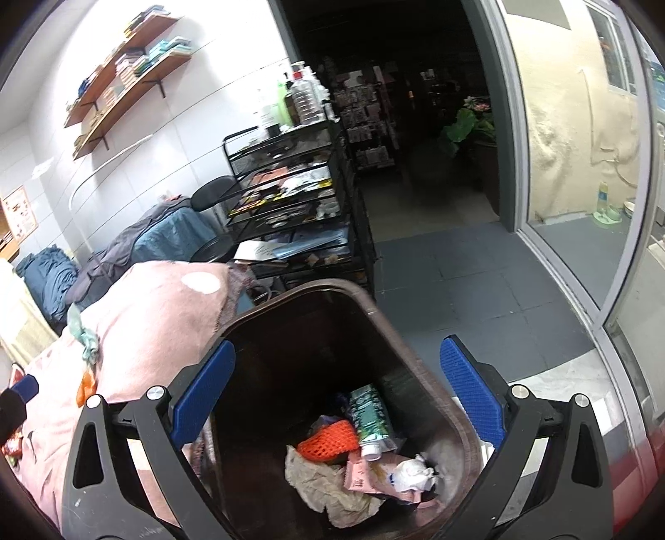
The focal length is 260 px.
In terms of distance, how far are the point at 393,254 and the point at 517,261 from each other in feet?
2.38

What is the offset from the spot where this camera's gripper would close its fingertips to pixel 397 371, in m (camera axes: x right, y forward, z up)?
(0.059, 0.109, -0.067)

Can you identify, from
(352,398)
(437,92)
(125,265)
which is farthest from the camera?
(437,92)

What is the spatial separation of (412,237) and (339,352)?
133.2 centimetres

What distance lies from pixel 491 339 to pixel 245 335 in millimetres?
901

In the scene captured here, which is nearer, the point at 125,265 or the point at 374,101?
the point at 125,265

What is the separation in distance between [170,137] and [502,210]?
204.9cm

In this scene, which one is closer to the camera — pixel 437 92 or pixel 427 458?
pixel 427 458

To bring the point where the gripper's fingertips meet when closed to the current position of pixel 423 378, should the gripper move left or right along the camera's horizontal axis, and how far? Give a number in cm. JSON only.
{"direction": "right", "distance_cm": 6.8}

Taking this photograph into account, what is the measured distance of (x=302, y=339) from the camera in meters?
0.34

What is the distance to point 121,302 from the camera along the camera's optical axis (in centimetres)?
30.9

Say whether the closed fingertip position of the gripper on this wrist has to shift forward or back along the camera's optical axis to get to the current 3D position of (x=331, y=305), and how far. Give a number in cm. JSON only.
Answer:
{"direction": "forward", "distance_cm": 19.2}

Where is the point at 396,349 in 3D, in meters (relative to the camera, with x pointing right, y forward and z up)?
(0.052, 0.215, -0.072)

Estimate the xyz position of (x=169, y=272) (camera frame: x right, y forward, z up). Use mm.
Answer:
(-299, 385, -7)

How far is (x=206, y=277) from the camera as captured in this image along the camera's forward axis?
1.339 ft

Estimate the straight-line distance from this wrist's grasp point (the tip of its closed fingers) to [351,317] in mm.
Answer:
185

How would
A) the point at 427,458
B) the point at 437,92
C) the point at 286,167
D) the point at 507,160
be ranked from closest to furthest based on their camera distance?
the point at 427,458 < the point at 286,167 < the point at 507,160 < the point at 437,92

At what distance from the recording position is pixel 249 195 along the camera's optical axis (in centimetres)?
71.7

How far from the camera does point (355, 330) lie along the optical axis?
322 mm

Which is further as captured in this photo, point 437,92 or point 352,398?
point 437,92

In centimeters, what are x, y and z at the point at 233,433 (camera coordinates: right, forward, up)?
(-11.2, 21.7, -17.9)

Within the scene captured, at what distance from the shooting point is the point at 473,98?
1648 mm

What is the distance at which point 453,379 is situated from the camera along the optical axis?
95 mm

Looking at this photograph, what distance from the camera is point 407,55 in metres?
2.16

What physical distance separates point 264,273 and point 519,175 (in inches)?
52.72

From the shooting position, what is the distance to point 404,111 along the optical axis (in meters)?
2.65

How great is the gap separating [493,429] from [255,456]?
0.944ft
